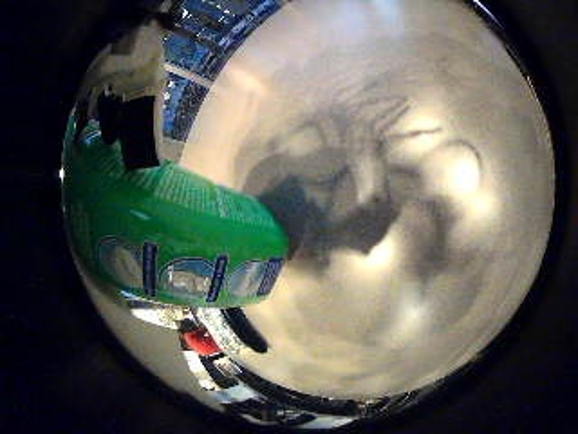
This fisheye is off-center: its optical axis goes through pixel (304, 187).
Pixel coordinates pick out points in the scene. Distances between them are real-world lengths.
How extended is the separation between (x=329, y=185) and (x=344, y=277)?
6.9 centimetres

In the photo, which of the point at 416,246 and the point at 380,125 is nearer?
the point at 416,246

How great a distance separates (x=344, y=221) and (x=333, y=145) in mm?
58

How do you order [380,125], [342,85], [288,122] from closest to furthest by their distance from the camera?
[380,125] → [342,85] → [288,122]

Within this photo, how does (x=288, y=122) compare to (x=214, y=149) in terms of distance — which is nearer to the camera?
(x=288, y=122)

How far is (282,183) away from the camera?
0.415 feet

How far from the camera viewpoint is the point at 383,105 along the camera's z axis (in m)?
0.09

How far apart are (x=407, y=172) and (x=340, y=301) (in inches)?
4.08

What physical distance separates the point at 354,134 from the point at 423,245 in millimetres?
88

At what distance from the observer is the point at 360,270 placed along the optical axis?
7.9 centimetres

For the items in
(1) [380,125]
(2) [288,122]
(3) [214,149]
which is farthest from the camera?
(3) [214,149]

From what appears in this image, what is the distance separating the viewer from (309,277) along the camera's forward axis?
0.10 meters

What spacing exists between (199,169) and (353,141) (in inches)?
13.76

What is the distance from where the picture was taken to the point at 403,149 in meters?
0.08

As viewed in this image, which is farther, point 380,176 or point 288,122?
point 288,122

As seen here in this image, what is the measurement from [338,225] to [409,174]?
0.06 meters

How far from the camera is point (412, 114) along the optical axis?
74mm

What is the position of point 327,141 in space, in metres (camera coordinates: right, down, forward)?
(0.015, -0.032, 0.107)

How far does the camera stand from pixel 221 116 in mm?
252

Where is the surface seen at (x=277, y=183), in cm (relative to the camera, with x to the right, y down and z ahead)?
(-3.0, 0.1, 13.0)

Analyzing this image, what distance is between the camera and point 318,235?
0.10 m

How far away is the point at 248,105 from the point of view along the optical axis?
0.19 meters

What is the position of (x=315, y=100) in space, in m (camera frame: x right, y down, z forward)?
(0.006, -0.080, 0.121)
